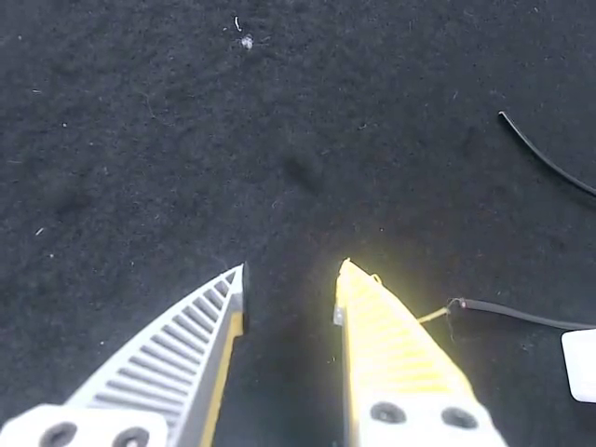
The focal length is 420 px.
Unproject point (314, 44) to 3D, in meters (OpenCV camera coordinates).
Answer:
(0.014, -0.089, 0.218)

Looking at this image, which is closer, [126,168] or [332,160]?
[126,168]

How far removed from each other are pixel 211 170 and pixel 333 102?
0.071 meters

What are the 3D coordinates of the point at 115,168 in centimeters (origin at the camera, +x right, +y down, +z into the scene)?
(-7.0, -2.0, 17.4)

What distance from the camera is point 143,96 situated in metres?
0.188

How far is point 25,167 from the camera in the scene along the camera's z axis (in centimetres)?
16.6

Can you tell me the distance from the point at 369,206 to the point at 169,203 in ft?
0.287

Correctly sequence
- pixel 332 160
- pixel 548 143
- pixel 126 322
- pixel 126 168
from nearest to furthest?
pixel 126 322, pixel 126 168, pixel 332 160, pixel 548 143

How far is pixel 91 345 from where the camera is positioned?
150mm

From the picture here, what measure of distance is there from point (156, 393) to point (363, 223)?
0.127 metres

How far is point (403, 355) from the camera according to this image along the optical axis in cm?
9.3

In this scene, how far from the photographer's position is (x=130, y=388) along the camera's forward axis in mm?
81

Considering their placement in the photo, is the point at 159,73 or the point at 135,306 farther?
the point at 159,73

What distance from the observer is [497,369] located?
0.583ft

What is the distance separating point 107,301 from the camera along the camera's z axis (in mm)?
156

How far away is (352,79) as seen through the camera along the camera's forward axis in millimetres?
215

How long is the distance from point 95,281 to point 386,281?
0.380 feet
